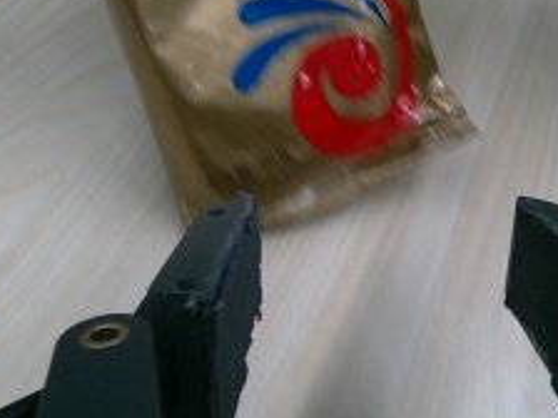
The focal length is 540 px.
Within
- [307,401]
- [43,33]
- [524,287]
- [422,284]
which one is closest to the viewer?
[524,287]

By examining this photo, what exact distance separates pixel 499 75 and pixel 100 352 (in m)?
0.208

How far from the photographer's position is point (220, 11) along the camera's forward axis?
0.151 m

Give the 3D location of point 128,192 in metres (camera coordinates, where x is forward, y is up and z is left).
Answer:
(0.179, 0.005, 0.047)

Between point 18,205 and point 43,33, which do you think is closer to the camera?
point 18,205

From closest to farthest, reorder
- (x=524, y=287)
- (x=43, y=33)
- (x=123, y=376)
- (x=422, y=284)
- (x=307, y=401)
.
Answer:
(x=123, y=376)
(x=524, y=287)
(x=307, y=401)
(x=422, y=284)
(x=43, y=33)

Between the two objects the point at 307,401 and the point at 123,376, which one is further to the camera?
the point at 307,401

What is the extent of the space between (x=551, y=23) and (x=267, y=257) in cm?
19.0

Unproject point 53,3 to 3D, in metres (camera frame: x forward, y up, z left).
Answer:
(0.236, 0.087, 0.094)

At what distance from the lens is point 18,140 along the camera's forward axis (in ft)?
0.624

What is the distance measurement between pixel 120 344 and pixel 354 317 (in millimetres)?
98

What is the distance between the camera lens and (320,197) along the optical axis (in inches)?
6.52

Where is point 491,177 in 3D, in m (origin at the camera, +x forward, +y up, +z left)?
(0.188, 0.011, -0.077)

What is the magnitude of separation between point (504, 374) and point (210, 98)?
11.3cm

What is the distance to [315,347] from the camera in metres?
0.149

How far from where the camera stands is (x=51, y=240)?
16.7 cm

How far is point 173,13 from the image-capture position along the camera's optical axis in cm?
14.9

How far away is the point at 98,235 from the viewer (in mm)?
169

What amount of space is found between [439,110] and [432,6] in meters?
0.108

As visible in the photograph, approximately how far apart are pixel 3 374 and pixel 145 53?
0.090 m

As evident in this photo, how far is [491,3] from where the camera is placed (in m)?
0.255

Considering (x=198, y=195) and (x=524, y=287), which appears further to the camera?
(x=198, y=195)

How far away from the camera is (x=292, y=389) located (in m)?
0.142
